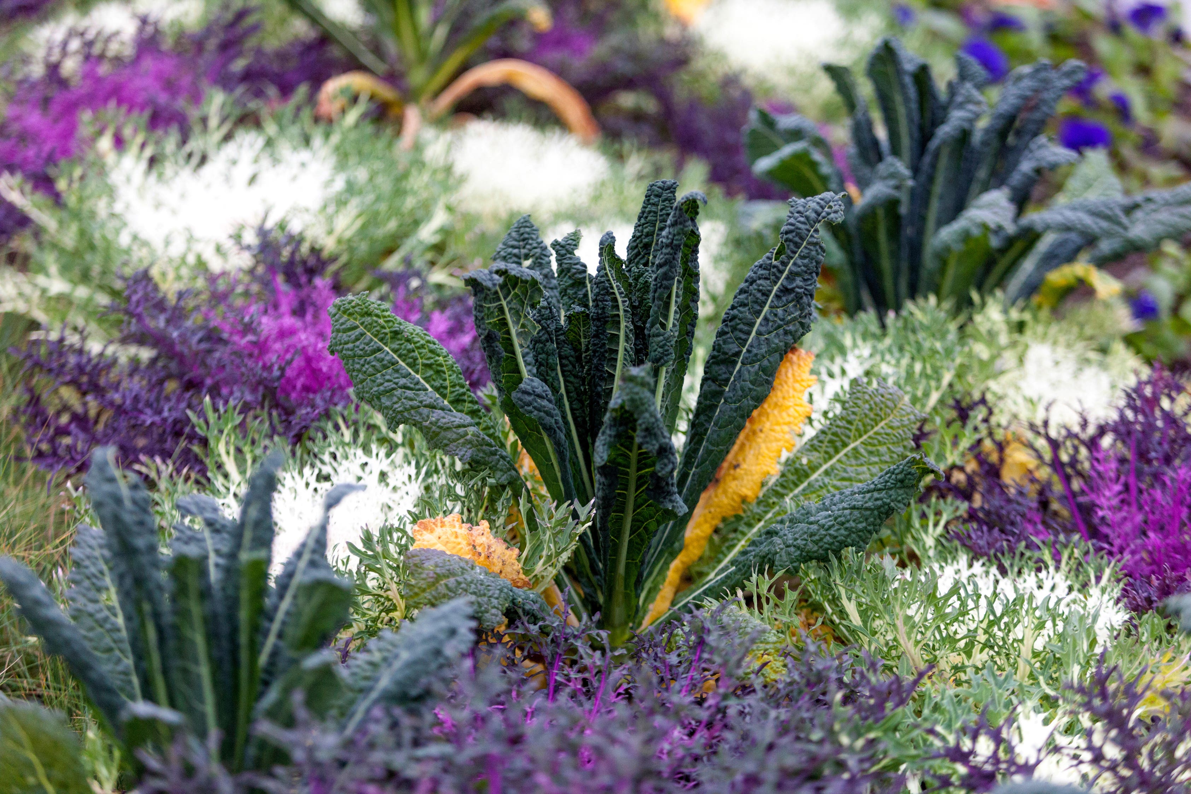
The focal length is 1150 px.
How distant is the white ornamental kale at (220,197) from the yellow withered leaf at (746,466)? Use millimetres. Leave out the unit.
659
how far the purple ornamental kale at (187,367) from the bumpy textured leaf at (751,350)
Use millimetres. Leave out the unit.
518
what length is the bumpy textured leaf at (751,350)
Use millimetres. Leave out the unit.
289
